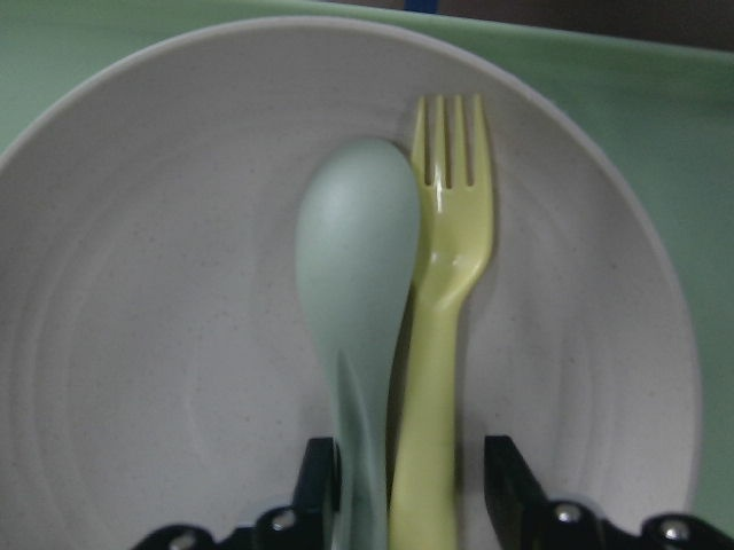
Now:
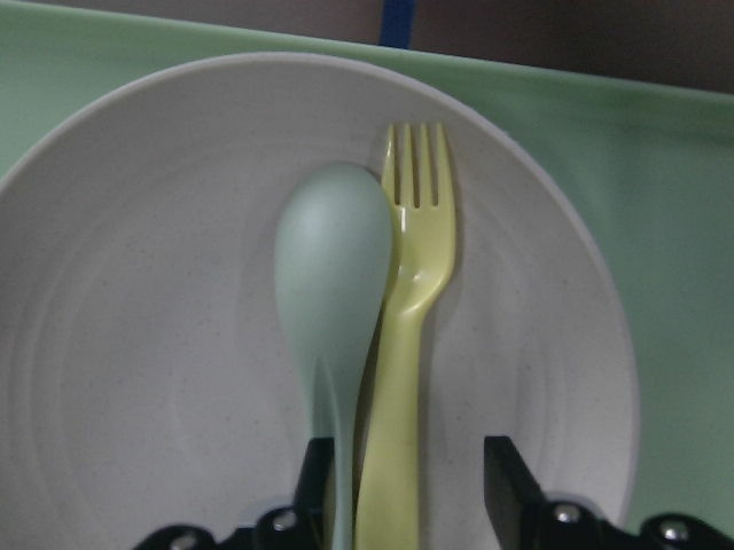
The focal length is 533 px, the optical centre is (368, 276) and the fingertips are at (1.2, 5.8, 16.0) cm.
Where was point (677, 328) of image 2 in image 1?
[731, 315]
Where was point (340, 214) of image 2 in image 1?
[367, 195]
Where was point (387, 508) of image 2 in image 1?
[420, 510]
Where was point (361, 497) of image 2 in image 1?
[395, 499]
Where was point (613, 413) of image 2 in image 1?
[669, 408]
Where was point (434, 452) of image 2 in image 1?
[470, 452]
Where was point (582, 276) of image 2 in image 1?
[634, 260]
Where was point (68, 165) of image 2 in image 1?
[68, 146]
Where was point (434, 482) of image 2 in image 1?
[471, 484]
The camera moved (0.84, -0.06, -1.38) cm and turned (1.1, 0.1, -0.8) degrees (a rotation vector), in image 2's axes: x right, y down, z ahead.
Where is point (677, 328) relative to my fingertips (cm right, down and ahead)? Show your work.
Match in image 1: (731, 315)
Lens distortion: small
Corrected for the turn = (731, 315) rotated by (-1.1, -0.1, 0.8) degrees = (730, 330)
Shift in x = 730 - 677 = 53 px
Pixels from centre = 730 - 368 = 362 px
Depth = (focal length · move right - pixels from centre · move ahead) / shift = (533 · 0.84 - 362 · (-1.38)) / 53 = (447.72 - (-499.56)) / 53 = 947.28 / 53 = 17.9 cm
Right of the camera = (x - centre x) · depth / focal length = (677 - 368) · 17.9 / 533 = 10.4 cm
Down from the camera = (y - centre y) · depth / focal length = (328 - 276) · 17.9 / 533 = 1.7 cm
Offset = (right, down, depth) - fingertips = (10.4, 1.7, 17.9) - (1.2, 5.8, 16.0) = (9.2, -4.1, 1.9) cm
Would the fingertips close on that exact spot? no
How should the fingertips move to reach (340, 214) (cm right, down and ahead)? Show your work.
Match in image 1: (367, 195)
Lens distortion: small
Corrected for the turn = (367, 195) rotated by (-1.1, -0.1, 0.8) degrees = (367, 205)
Shift in x = 367 - 340 = 27 px
Pixels from centre = 367 - 368 = -1 px
Depth = (focal length · move right - pixels from centre · move ahead) / shift = (533 · 0.84 - (-1) · (-1.38)) / 27 = (447.72 - 1.38) / 27 = 446.34 / 27 = 16.5 cm
Right of the camera = (x - centre x) · depth / focal length = (340 - 368) · 16.5 / 533 = -0.9 cm
Down from the camera = (y - centre y) · depth / focal length = (214 - 276) · 16.5 / 533 = -1.9 cm
Offset = (right, down, depth) - fingertips = (-0.9, -1.9, 16.5) - (1.2, 5.8, 16.0) = (-2.1, -7.7, 0.5) cm
Would the fingertips close on that exact spot? no
